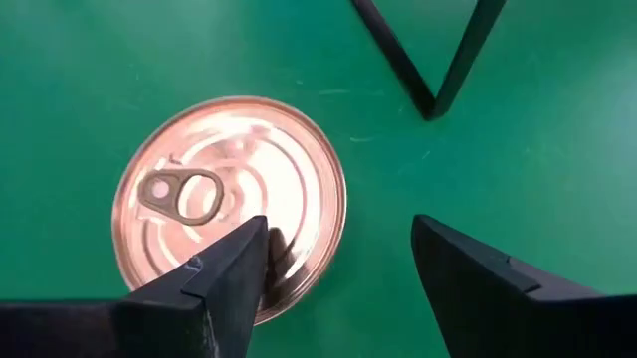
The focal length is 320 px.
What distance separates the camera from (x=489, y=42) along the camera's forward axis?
0.597 feet

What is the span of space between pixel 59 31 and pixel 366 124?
0.741 feet

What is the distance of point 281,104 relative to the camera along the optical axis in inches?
5.12

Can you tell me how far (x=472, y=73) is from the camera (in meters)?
0.176

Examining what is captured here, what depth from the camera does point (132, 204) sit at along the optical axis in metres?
0.125

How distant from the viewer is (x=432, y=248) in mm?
92

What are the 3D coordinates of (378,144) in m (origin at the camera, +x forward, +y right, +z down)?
(0.169, 0.032, -0.018)

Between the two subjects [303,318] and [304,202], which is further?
[303,318]

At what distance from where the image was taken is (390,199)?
15.9cm

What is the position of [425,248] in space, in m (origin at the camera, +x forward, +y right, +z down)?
(0.097, 0.032, 0.021)

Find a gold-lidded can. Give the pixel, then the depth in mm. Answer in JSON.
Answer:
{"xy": [229, 203], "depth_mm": 124}

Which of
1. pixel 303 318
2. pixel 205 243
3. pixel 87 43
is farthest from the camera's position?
pixel 87 43

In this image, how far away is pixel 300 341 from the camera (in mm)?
142

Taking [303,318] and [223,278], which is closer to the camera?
[223,278]

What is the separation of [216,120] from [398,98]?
99mm

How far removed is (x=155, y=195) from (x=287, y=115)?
60 millimetres

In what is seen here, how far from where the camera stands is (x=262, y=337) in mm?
144

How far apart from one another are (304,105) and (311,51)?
1.49 inches
